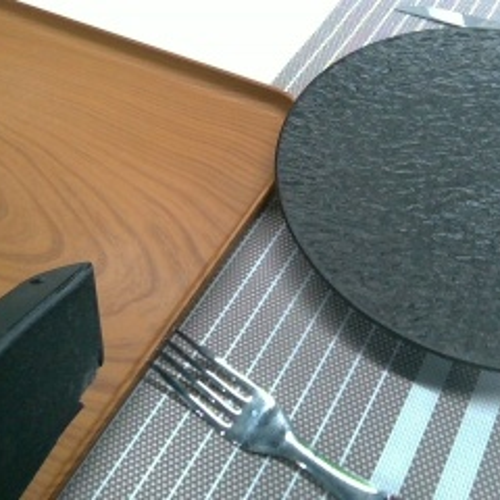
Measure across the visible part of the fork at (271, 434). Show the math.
True size ≈ 1.8 cm
Edges: (258, 452), (287, 414)
Size in pixels = √((287 - 258)² + (452 - 414)²) = 48 px
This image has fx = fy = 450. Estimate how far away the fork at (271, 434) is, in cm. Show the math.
Depth = focal length × true size / size in pixels = 450 × 1.8 / 48 = 16.9 cm
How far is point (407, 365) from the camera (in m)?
0.194
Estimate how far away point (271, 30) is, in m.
0.319
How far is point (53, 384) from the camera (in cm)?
7.4
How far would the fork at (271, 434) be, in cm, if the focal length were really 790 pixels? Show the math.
Depth = focal length × true size / size in pixels = 790 × 1.8 / 48 = 29.6 cm
